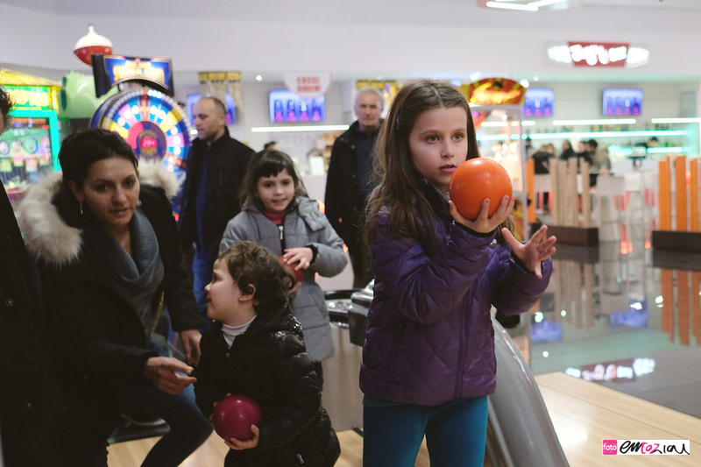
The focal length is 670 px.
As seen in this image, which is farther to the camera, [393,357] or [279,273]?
[279,273]

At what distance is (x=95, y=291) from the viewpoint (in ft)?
6.43

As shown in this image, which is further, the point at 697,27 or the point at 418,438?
the point at 697,27

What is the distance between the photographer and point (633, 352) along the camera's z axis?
4555 millimetres

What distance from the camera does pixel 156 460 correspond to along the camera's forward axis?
2.09 metres

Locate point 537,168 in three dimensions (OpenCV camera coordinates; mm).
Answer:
(3594, -1246, 12898)

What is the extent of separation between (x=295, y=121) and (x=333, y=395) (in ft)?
33.6

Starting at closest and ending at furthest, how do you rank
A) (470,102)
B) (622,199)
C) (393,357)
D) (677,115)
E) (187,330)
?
(393,357)
(187,330)
(470,102)
(622,199)
(677,115)

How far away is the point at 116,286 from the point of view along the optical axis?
1971mm

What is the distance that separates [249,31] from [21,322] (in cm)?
962

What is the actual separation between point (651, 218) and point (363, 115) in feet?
31.5

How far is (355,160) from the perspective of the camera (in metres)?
4.30

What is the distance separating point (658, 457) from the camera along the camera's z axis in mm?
2797

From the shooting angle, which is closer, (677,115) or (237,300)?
(237,300)

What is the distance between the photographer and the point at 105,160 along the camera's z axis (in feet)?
6.56

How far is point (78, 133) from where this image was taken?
2.05 meters

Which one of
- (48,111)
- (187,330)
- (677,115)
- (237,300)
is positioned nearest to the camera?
(237,300)

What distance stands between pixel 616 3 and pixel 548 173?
371 cm

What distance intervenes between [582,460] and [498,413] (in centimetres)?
85

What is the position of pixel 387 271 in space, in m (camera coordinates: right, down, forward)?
(0.08, 0.08, 1.46)

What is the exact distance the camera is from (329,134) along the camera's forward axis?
44.0 ft

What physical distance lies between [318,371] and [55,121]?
444 centimetres

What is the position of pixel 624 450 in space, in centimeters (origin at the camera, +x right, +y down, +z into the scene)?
(117, 93, 286)
